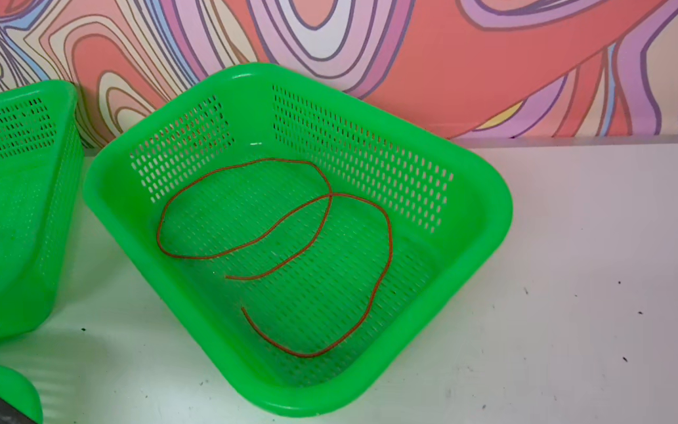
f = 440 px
- Any idea how far the green basket at [293, 405] is from pixel [403, 276]?
A) 42.8 centimeters
B) 29.1 centimeters
C) 19.8 centimeters
D) 13.5 centimeters
- C
- What's the range from the camera to the green basket at [293, 405]?
A) 27.4 centimeters
B) 16.0 centimeters
- A
- How far away from the viewer does pixel [529, 157] sit?
A) 25.6 centimeters
B) 17.7 centimeters
C) 37.2 centimeters
D) 54.0 centimeters
- D
